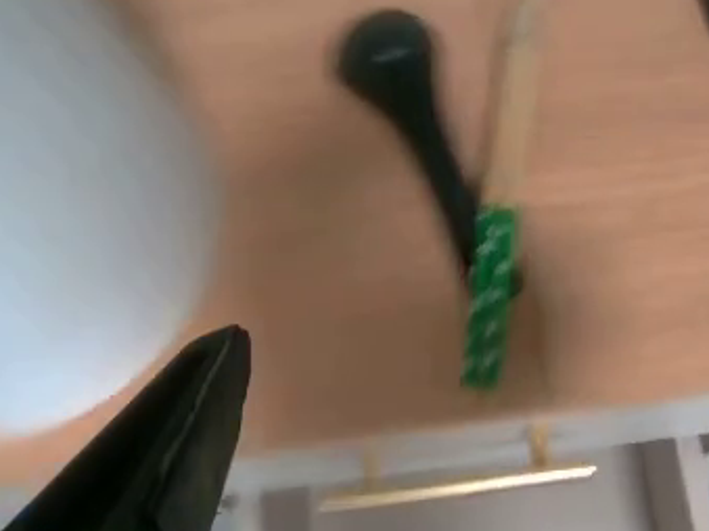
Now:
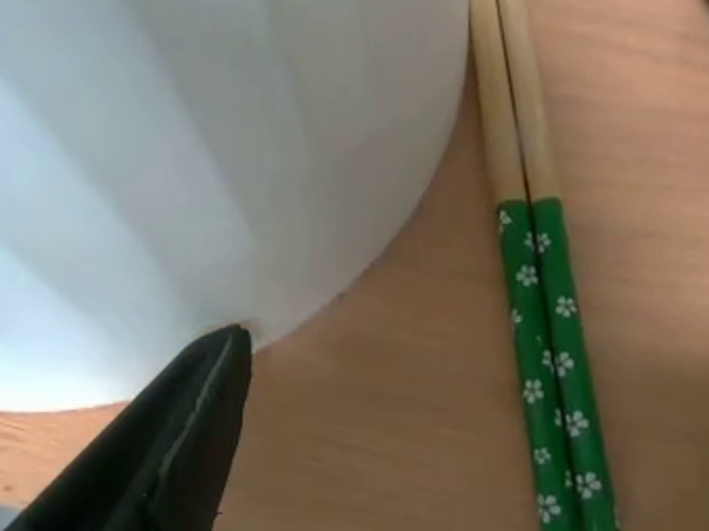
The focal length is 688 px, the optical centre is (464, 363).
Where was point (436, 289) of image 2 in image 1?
[240, 301]
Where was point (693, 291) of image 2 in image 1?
[377, 248]
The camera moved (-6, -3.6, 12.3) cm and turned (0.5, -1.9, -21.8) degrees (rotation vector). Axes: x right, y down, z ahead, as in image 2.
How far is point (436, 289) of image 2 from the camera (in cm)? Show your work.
In image 1: (240, 301)
Lens distortion: small
Corrected for the turn = (240, 301) rotated by (-0.5, 1.9, 21.8) degrees = (302, 234)
Shift in x = 302 - 436 = -134 px
Pixels from centre = 302 - 464 = -162 px
Depth = (focal length × move right - pixels from centre × move ahead) / shift = (688 × (-6) - (-162) × 12.3) / (-134) = (-4128 - (-1992.6)) / (-134) = -2135.4 / (-134) = 15.9 cm
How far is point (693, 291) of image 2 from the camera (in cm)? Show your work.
In image 1: (377, 248)
Lens distortion: small
Corrected for the turn = (377, 248) rotated by (-0.5, 1.9, 21.8) degrees = (447, 235)
Shift in x = 447 - 693 = -246 px
Pixels from centre = 447 - 464 = -17 px
Depth = (focal length × move right - pixels from centre × move ahead) / shift = (688 × (-6) - (-17) × 12.3) / (-246) = (-4128 - (-209.1)) / (-246) = -3918.9 / (-246) = 15.9 cm
